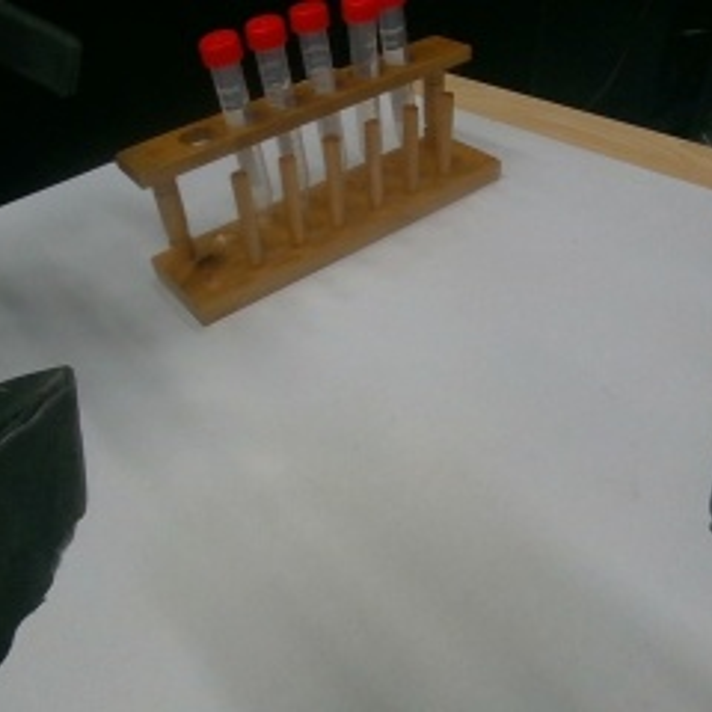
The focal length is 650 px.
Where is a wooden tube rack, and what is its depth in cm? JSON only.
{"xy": [223, 265], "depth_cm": 38.7}
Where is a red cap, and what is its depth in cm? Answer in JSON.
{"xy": [221, 48], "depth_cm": 33.2}
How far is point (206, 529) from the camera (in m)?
0.271
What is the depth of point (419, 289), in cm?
37.6
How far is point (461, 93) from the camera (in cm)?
62.6
